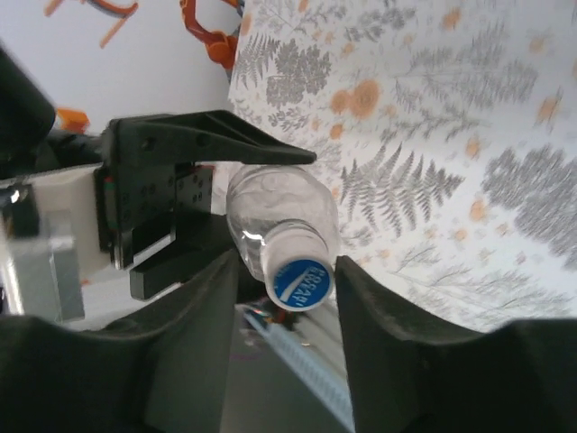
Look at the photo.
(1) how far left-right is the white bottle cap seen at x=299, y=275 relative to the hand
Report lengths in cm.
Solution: 0.6 centimetres to the right or so.
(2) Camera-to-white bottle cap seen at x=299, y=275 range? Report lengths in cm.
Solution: 14.6 centimetres or so.
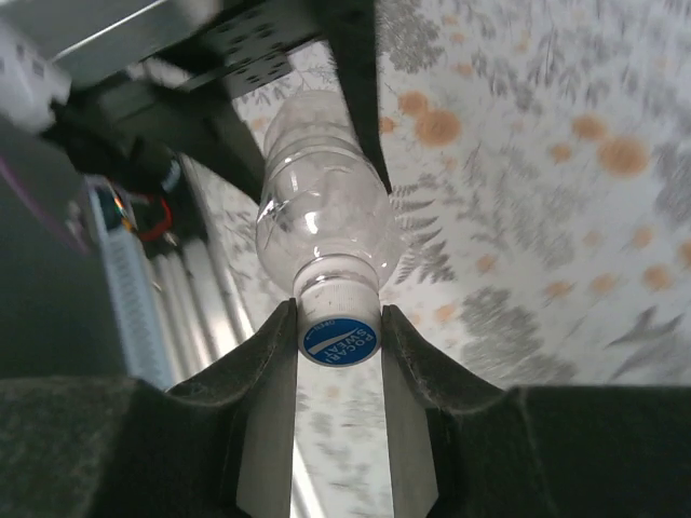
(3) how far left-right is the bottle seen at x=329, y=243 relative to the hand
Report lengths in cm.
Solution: 0.5 centimetres to the left or so.
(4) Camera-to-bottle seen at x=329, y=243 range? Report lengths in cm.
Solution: 16.2 centimetres or so.
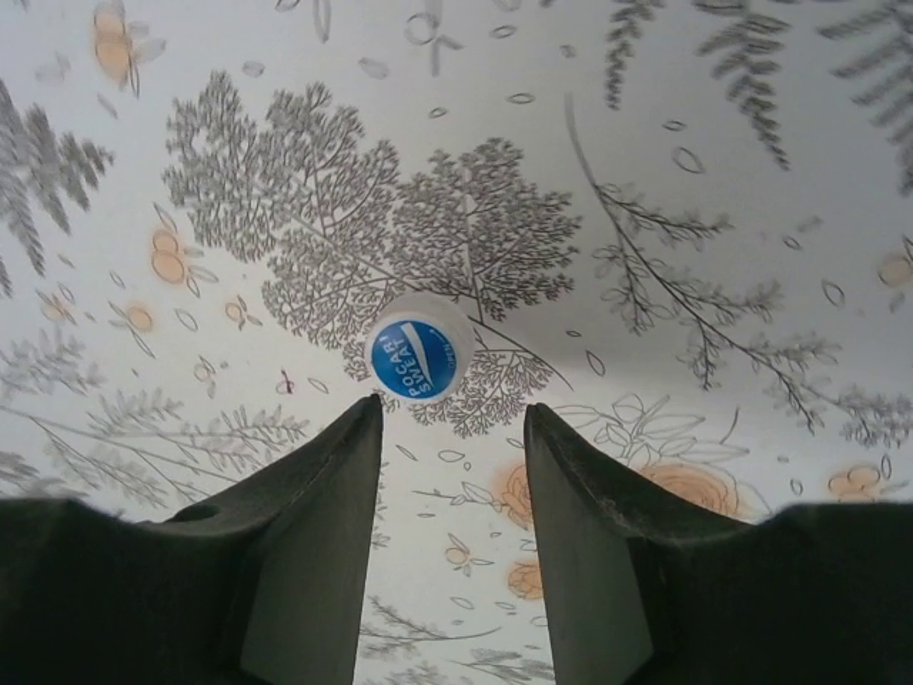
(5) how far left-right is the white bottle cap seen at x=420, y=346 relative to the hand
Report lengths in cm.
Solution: 0.9 centimetres to the left or so.
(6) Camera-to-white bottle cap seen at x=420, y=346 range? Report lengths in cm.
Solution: 15.4 centimetres or so.
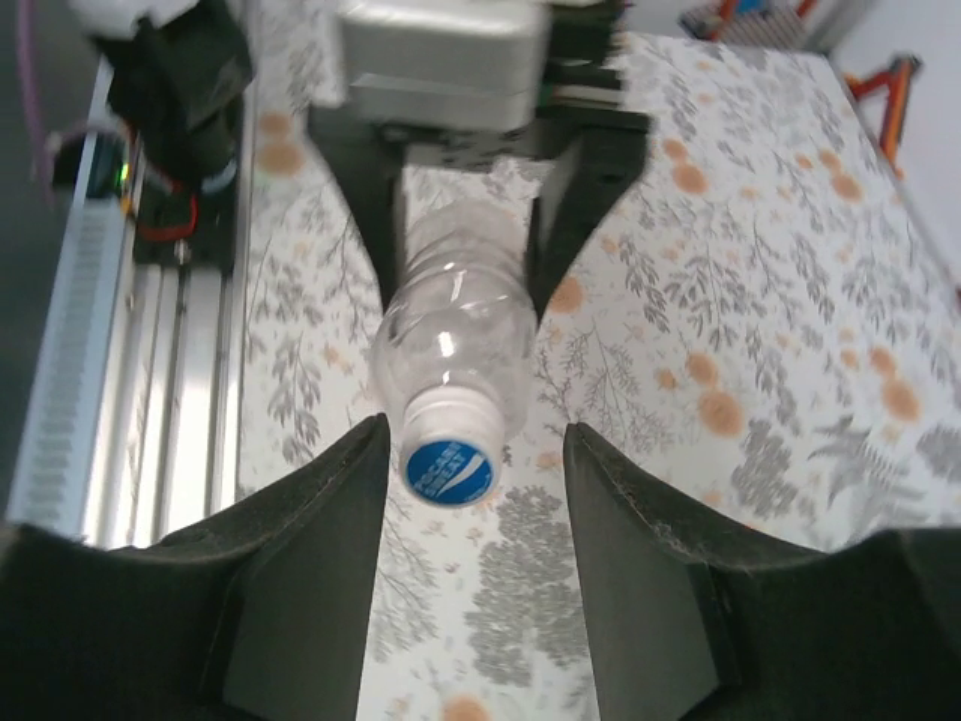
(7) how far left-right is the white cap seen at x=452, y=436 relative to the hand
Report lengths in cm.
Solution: 0.7 centimetres to the left or so.
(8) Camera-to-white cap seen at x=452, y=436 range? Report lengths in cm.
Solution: 16.4 centimetres or so.
